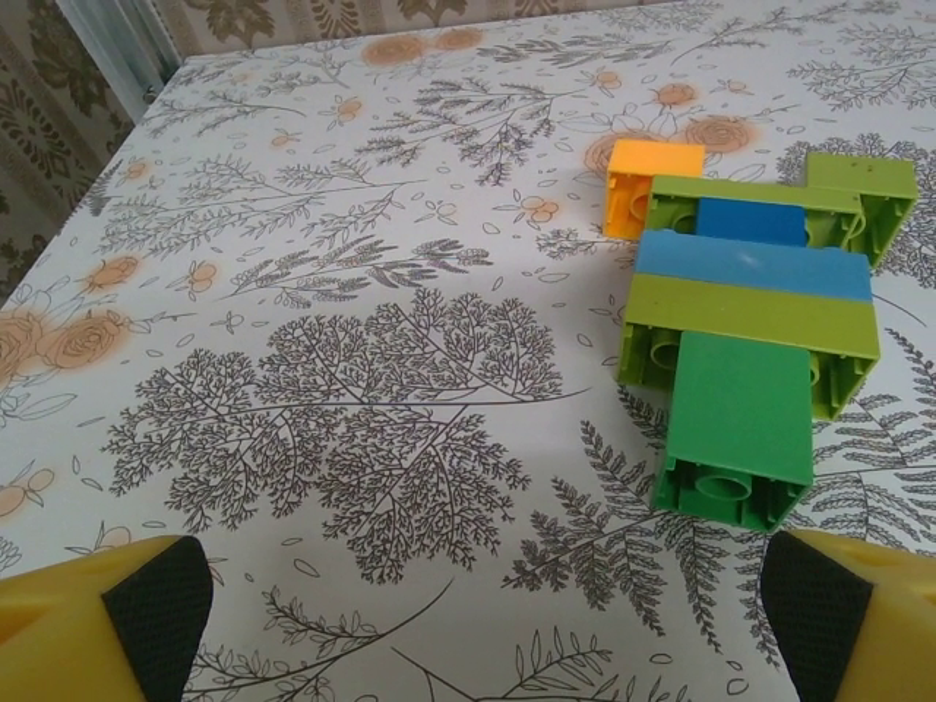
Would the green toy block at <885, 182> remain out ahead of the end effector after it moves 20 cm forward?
no
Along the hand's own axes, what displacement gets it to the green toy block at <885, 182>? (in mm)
The gripper should go 128 mm right, 42 mm up and 114 mm forward.
